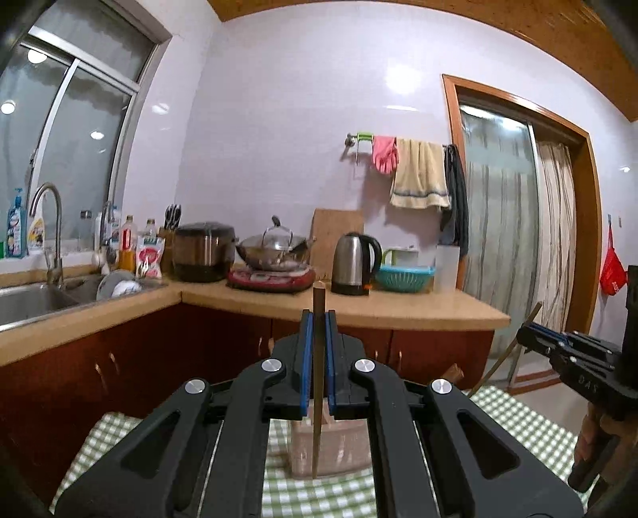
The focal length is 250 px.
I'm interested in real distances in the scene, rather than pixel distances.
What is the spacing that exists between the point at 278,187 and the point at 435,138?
3.022 ft

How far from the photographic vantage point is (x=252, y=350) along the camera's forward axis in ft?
2.450

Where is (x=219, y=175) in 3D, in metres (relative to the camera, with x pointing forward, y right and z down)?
(1.342, -0.606, -0.494)

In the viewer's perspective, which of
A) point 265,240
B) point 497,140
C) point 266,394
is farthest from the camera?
point 497,140

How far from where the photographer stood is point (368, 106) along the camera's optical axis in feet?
3.890

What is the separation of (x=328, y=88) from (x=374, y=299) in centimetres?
121.8

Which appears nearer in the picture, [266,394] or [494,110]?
[266,394]

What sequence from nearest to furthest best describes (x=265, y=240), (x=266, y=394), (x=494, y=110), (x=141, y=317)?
(x=266, y=394), (x=141, y=317), (x=265, y=240), (x=494, y=110)

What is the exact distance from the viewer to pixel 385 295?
930mm

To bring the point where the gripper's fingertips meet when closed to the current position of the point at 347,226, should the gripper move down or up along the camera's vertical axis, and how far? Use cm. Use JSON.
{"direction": "up", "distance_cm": 18.8}

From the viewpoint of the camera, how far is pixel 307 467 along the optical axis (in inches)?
10.98

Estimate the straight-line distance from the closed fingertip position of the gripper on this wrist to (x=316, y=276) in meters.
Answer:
1.072

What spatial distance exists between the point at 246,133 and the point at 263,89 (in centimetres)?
33.5

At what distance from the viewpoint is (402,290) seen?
985 millimetres

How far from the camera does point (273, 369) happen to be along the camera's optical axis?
70mm

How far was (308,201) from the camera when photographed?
1.270 metres

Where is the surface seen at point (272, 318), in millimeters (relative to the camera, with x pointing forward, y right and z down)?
(726, -142, 187)

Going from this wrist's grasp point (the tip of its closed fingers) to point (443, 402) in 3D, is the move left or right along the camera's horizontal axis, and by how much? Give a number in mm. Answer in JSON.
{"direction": "right", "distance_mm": 34}

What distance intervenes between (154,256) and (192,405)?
1116 millimetres

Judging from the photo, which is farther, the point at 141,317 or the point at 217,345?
the point at 217,345

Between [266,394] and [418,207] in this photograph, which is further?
[418,207]

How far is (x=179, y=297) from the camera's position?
2.497 feet

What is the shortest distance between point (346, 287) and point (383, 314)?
0.238 metres

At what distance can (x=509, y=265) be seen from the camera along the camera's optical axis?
134.7 cm

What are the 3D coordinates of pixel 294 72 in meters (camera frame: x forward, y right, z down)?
(1.233, -0.158, -1.171)

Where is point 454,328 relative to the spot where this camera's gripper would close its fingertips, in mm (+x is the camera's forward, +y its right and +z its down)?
(503, 403, 179)

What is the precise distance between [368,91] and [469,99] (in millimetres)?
756
